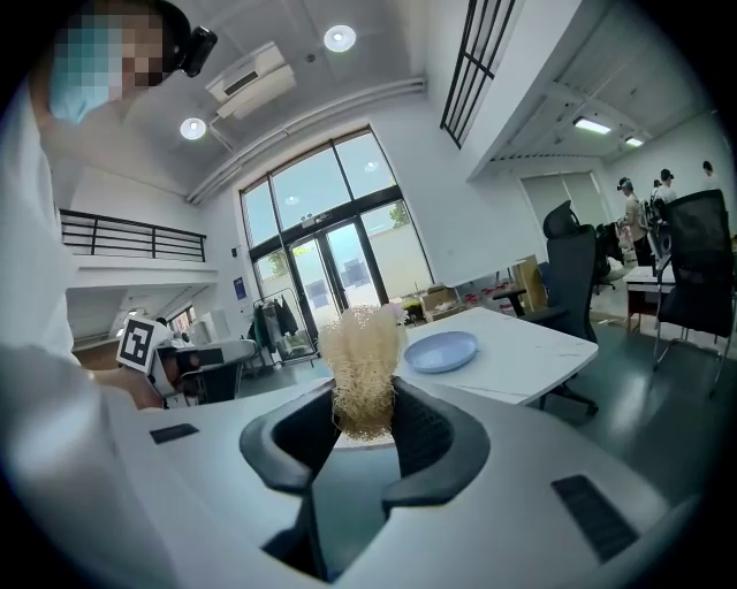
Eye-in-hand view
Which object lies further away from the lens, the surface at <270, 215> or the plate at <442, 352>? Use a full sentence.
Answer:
Measured from the camera, the farther of the surface at <270, 215> and the plate at <442, 352> is the surface at <270, 215>.
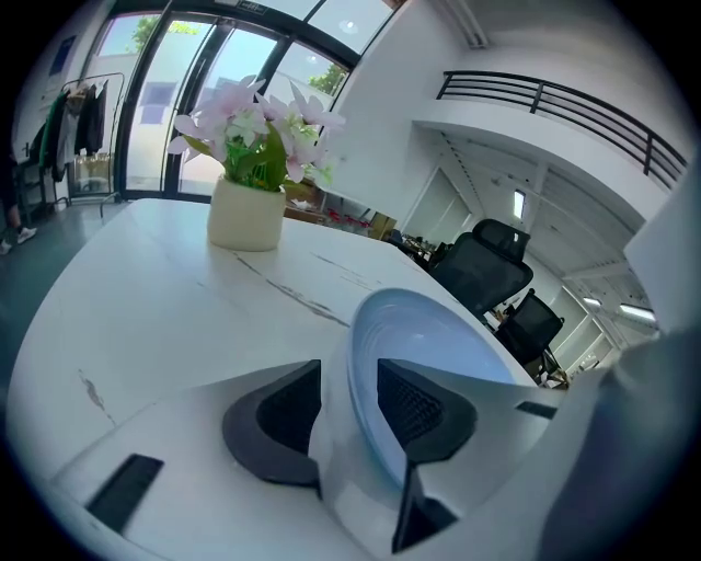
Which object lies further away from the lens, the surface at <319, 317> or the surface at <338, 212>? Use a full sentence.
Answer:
Measured from the camera, the farther of the surface at <319, 317> and the surface at <338, 212> is the surface at <338, 212>.
